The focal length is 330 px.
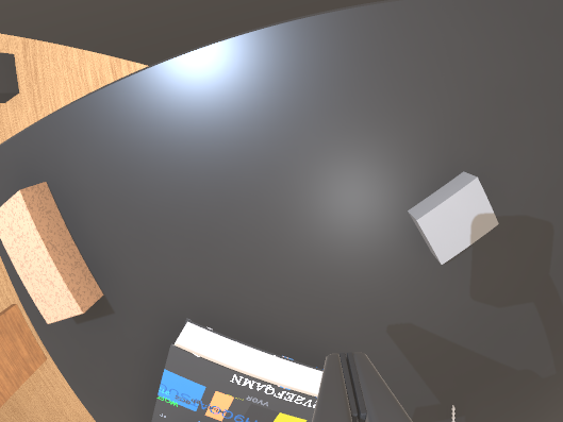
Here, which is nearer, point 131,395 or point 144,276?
point 144,276

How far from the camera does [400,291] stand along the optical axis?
0.21 m

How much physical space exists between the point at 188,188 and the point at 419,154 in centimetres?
14.2

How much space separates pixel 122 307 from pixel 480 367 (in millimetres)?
299

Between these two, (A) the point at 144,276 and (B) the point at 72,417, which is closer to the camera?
(A) the point at 144,276

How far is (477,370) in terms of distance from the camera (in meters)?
0.22

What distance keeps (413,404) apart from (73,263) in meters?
0.30

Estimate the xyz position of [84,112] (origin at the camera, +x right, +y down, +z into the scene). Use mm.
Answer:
(-136, -67, 191)

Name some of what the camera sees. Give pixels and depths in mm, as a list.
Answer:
- box (45, 254): 191 mm
- block (453, 217): 169 mm
- book (233, 394): 204 mm

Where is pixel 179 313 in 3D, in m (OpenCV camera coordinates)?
(-0.075, 0.076, 0.227)

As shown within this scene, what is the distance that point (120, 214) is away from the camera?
209 millimetres

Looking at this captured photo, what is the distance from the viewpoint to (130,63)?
103.2cm

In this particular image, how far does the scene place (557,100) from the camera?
0.16 meters

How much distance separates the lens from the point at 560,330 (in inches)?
8.08

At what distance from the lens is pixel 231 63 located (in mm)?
175

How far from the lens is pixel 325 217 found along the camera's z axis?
0.20m

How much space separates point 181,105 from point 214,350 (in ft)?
0.54
